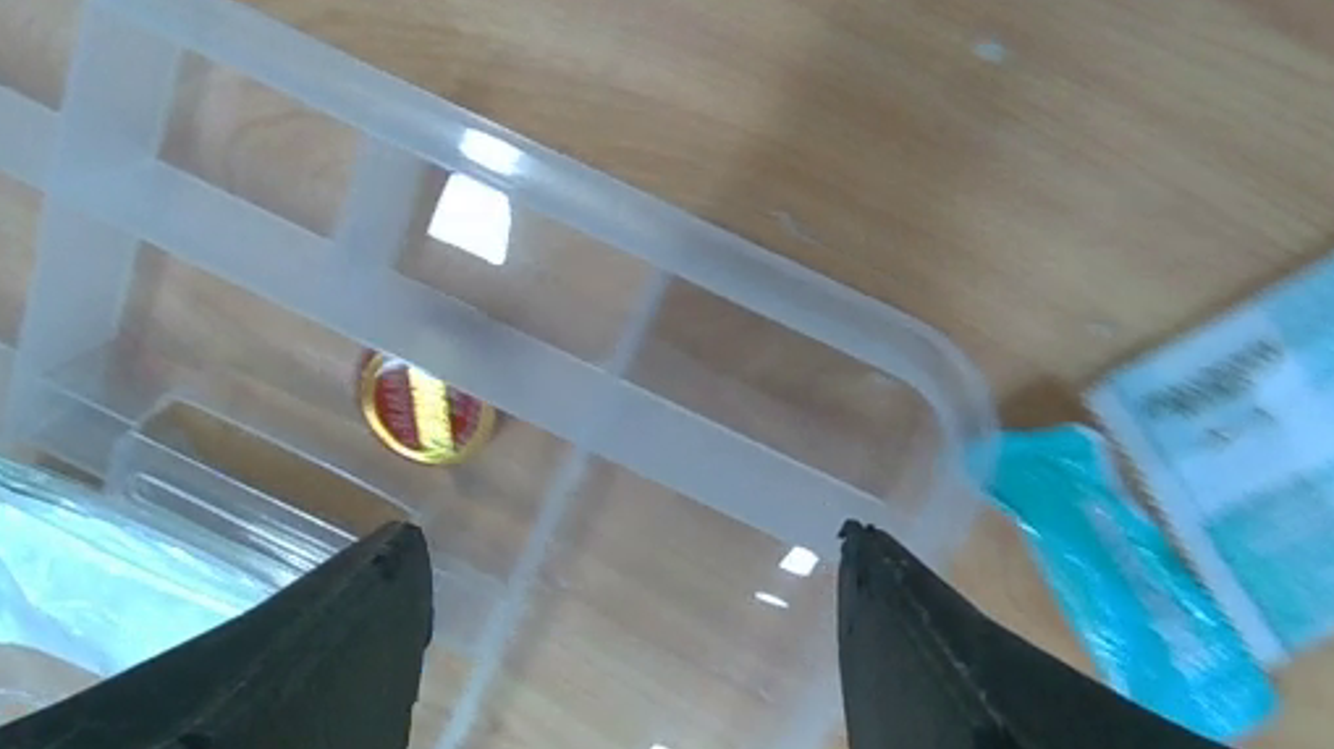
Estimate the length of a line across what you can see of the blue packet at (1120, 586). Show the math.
True span: about 2.0 cm
Edges: (1072, 620), (1173, 550)
Span in the image = sqrt((1173 - 1072)^2 + (620 - 550)^2) = 123 px
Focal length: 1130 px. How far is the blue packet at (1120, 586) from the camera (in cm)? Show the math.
Distance = focal length * true span / span in the image = 1130 * 2.0 / 123 = 18.4 cm
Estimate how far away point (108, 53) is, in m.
0.172
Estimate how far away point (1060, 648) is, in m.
0.202
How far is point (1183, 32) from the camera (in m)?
0.162
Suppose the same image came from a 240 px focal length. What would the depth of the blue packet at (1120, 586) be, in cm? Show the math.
Distance = focal length * true span / span in the image = 240 * 2.0 / 123 = 3.9 cm
